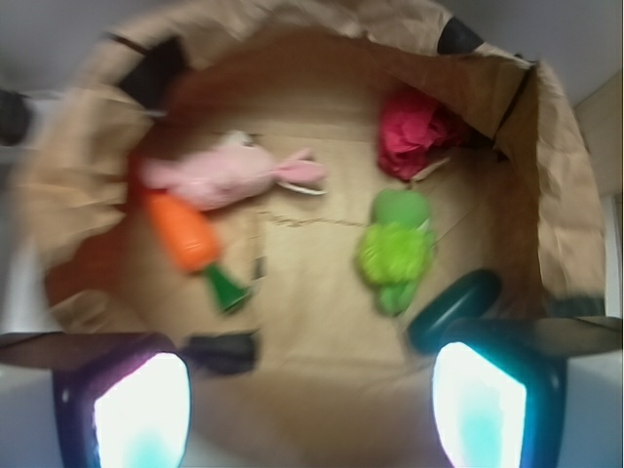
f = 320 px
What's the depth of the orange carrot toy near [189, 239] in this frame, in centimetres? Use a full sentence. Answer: The orange carrot toy near [189, 239] lies at roughly 20.1 centimetres from the camera.
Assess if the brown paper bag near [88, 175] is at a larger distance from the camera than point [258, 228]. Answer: no
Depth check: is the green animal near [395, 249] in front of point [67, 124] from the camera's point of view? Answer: no
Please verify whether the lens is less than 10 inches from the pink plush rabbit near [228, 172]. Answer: yes
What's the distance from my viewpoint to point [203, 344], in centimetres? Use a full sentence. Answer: Point [203, 344] appears at a camera distance of 20.4 centimetres.
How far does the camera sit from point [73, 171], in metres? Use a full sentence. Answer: In camera coordinates, point [73, 171] has a depth of 0.133 metres.
